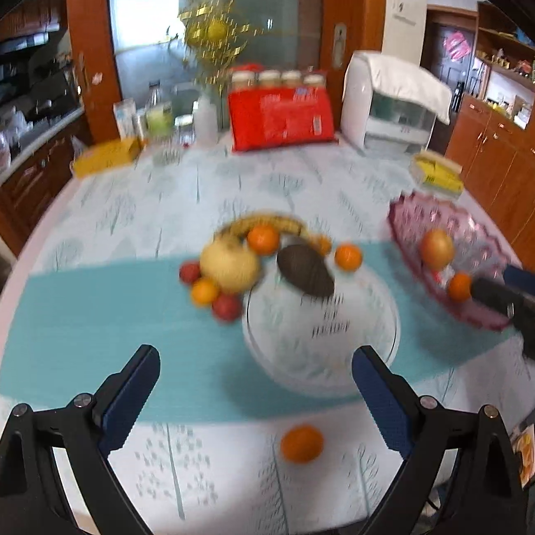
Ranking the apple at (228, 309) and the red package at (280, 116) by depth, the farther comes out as the red package.
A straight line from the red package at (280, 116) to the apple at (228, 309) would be 49 centimeters long.
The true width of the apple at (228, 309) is 3 centimeters.
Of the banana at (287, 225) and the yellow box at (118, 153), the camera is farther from the yellow box.
